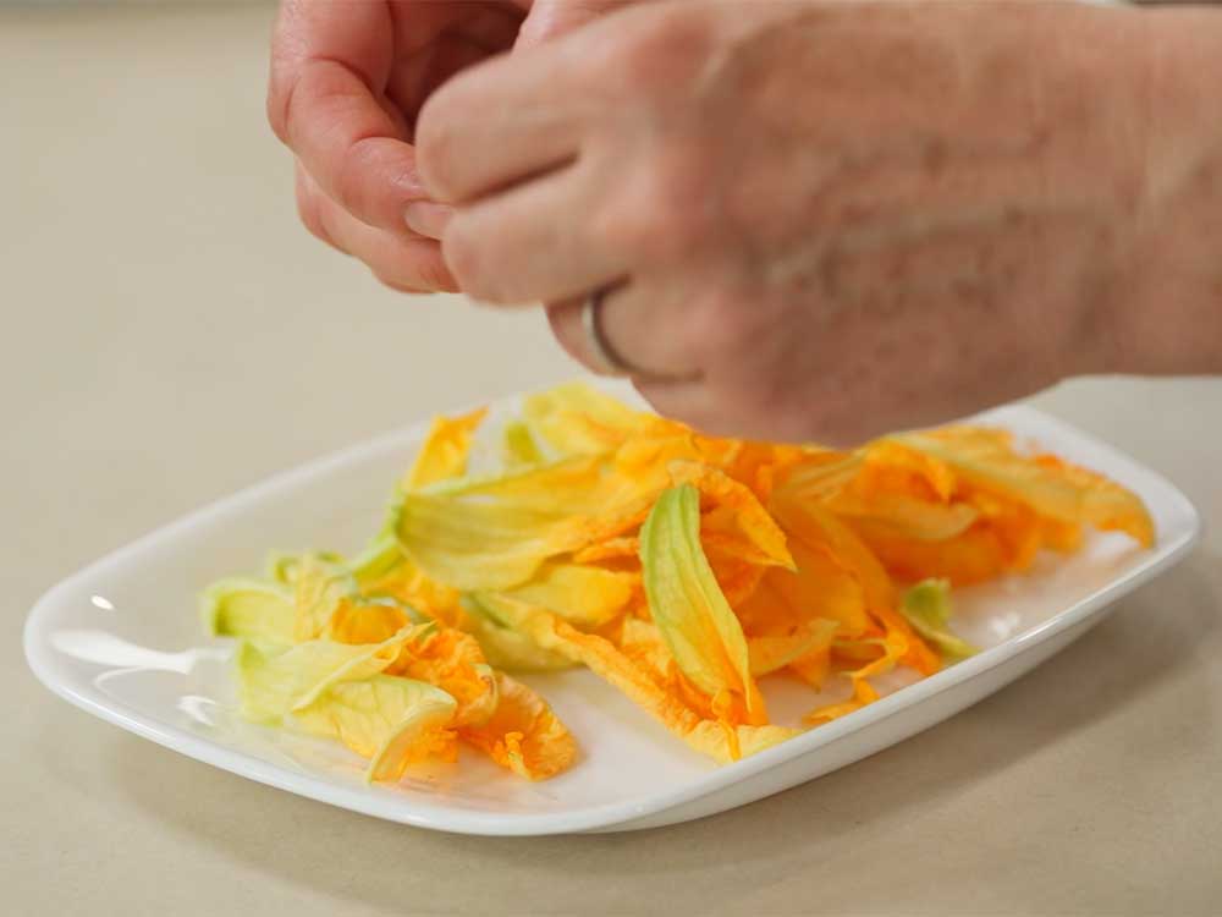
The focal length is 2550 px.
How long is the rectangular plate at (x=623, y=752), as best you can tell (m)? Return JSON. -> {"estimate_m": 0.256}
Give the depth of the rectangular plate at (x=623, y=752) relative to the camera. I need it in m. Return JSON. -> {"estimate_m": 0.542}
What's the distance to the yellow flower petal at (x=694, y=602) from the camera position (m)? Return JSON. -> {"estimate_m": 0.548}
